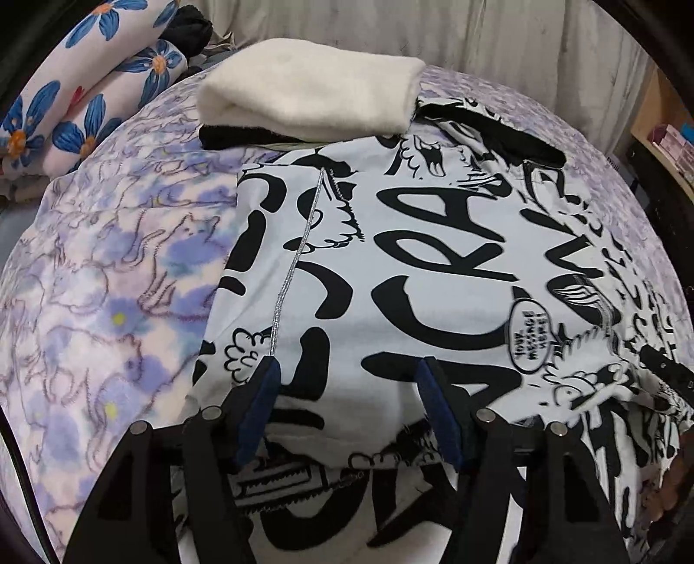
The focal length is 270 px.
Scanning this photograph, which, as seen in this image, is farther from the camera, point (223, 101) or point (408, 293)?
point (223, 101)

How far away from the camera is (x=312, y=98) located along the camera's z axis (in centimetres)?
24.0

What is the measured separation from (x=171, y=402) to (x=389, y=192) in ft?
0.718

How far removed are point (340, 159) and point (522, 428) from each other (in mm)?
244

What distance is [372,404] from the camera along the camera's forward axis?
0.407 feet

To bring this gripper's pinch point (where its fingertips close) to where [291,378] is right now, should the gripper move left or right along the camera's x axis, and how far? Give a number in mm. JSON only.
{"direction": "left", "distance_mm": 27}

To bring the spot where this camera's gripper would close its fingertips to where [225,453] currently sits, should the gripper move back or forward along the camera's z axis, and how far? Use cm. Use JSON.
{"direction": "back", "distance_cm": 7.1}

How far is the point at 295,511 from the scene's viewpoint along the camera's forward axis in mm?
97

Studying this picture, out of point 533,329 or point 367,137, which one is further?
point 367,137

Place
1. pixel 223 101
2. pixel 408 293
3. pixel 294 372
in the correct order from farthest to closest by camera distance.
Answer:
pixel 223 101
pixel 408 293
pixel 294 372

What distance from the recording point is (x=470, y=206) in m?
0.203

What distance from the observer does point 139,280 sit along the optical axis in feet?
0.531

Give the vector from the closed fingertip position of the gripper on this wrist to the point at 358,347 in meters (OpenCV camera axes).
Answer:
(0.007, -0.007, 0.010)

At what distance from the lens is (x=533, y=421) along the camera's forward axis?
4.45 inches

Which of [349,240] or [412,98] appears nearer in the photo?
[349,240]

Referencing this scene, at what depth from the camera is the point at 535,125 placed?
1.553 feet

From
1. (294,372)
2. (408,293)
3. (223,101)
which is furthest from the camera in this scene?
(223,101)

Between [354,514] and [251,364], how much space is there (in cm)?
9.4

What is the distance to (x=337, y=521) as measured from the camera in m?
0.096

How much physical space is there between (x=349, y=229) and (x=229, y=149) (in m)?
0.219

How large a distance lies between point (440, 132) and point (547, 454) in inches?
16.26

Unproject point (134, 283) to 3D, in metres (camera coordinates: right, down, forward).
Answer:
(-0.165, -0.008, 0.160)

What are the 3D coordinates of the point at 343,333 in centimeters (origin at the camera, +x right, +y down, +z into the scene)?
(-0.1, 2.1, 14.1)

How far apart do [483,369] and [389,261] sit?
9.0 centimetres

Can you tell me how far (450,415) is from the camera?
7.5cm

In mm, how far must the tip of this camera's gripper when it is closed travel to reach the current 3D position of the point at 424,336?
46

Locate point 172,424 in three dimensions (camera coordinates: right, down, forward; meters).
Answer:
(-0.101, 0.076, 0.118)
